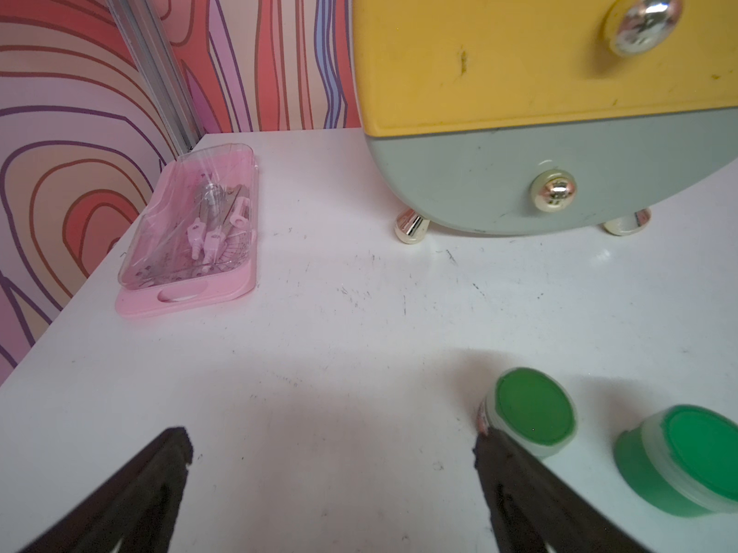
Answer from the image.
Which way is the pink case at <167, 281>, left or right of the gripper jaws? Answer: Left
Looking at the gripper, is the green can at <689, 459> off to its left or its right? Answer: Right
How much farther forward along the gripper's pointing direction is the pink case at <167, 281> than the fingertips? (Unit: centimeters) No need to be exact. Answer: 15 cm
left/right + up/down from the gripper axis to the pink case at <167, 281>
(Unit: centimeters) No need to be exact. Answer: Left by 13 cm; down by 3 cm
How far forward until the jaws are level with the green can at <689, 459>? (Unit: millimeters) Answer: 13 mm
